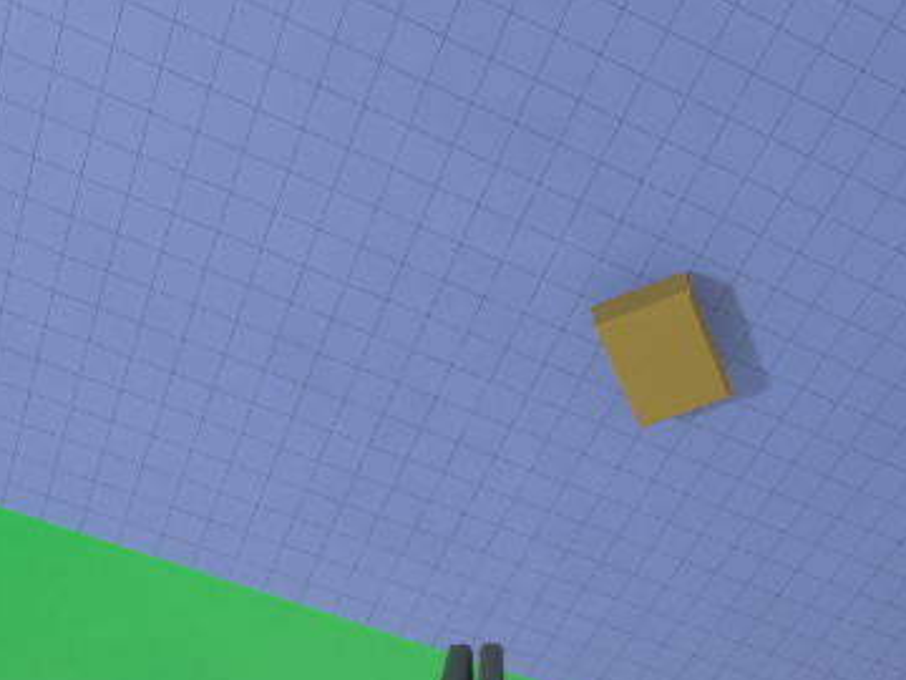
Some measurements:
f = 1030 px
hand lined up w/ the block @ (x=660, y=348) to within 0.05 m? Return a boolean.

False

hand lined up w/ the surface at (x=695, y=86) to within 0.03 m? Return a boolean.

False

how far till the fingertips are even with the block @ (x=660, y=348)
Tell me briefly.

Close to 0.205 m.

